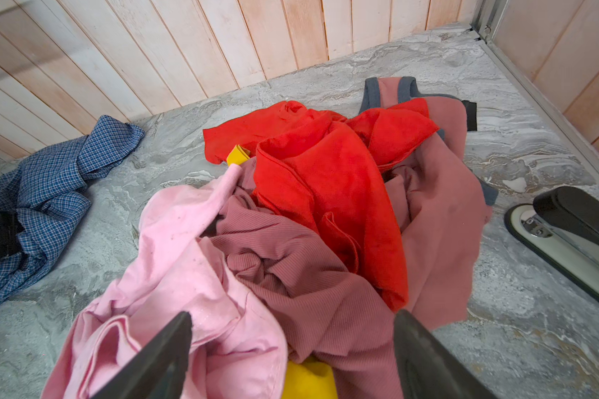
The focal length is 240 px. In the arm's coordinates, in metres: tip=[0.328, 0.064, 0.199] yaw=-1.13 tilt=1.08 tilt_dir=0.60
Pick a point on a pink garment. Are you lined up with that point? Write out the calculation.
Pink garment: pixel (335, 318)
Going straight down, the gripper lands at: (328, 338)
Gap right in the image ≈ 0.006 m
Gap up in the image ≈ 0.011 m
Image right, in the arm's axes = (cos(yaw), sin(yaw)) = (cos(-1.13), sin(-1.13)) = (0.427, -0.904)
Image up, in the arm's axes = (-sin(yaw), cos(yaw)) = (0.904, 0.427)
Move = gap right × image right + gap up × image up = 0.006 × (0.427, -0.904) + 0.011 × (0.904, 0.427) = (0.013, -0.001) m
Target = tip + move = (0.328, 0.064) + (0.013, -0.001) = (0.341, 0.063) m
Distance to move = √(0.013² + (-0.001)²) = 0.013 m
Lined up (within 0.02 m)? 0.013 < 0.02, so yes
